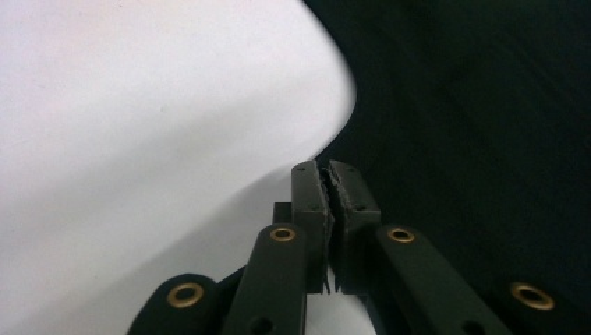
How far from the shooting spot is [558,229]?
0.426ft

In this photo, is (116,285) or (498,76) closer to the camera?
(116,285)

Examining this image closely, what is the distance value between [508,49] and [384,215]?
162 millimetres

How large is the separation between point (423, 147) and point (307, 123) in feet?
0.173

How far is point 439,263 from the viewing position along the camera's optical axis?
0.061 meters

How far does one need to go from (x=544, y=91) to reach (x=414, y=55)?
8.2cm

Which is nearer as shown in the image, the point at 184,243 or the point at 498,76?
the point at 184,243

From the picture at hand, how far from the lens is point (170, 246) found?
0.099m

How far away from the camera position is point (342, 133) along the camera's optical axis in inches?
5.06

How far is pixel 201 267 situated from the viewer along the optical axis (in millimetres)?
98

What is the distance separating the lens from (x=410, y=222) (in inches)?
4.53

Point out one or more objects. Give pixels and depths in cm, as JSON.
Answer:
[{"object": "black fabric", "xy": [474, 105], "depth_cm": 15.5}]

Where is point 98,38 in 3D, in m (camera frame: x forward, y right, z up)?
(0.131, -0.086, 0.057)

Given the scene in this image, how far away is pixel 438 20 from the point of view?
0.610ft

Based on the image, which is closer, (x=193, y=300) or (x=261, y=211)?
(x=193, y=300)

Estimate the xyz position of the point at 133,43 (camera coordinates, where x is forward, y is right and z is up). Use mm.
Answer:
(134, -72, 55)

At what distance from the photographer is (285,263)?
0.200ft

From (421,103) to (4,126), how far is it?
17.0cm
